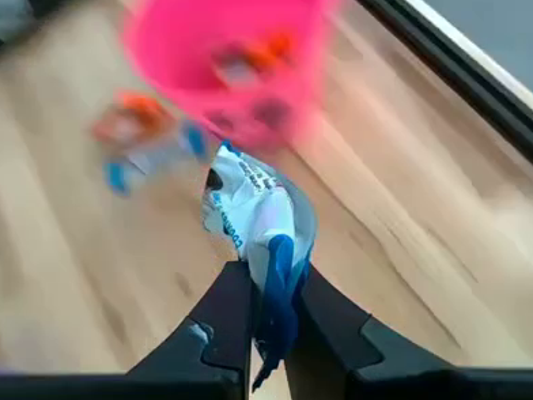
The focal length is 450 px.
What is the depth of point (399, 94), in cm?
37.7
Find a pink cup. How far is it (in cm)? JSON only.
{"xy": [212, 7], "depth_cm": 37.5}
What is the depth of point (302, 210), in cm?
10.4
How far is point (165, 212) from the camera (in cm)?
39.6
